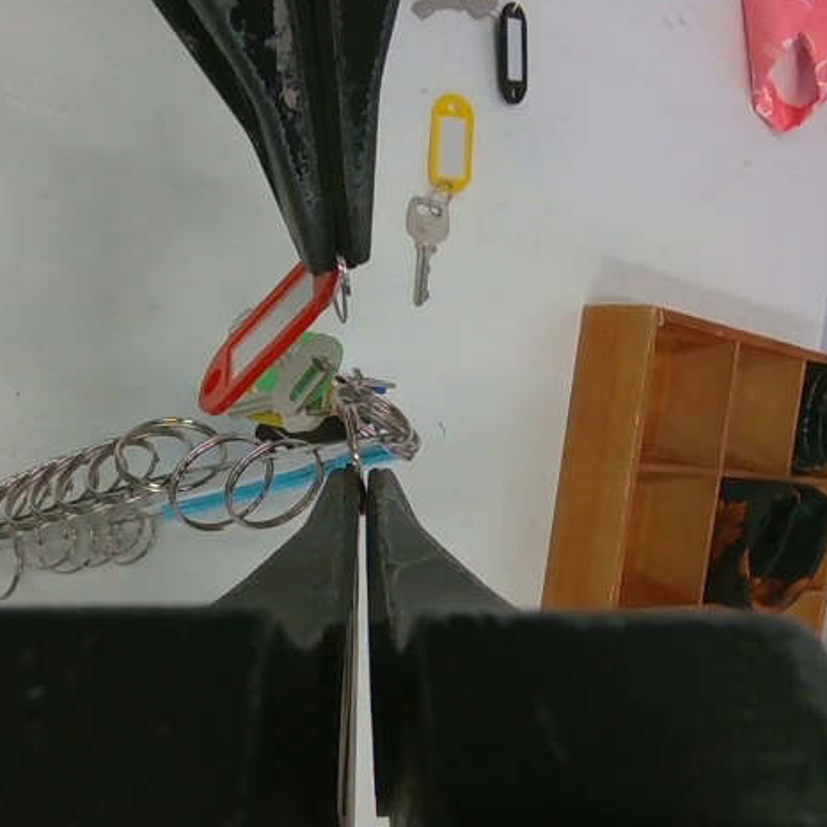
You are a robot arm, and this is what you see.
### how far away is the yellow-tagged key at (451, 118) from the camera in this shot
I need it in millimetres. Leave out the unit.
342

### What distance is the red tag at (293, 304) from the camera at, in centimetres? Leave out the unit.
14.7

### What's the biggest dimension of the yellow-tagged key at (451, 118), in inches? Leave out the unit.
1.9

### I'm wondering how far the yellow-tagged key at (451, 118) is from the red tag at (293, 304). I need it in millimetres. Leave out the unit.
236

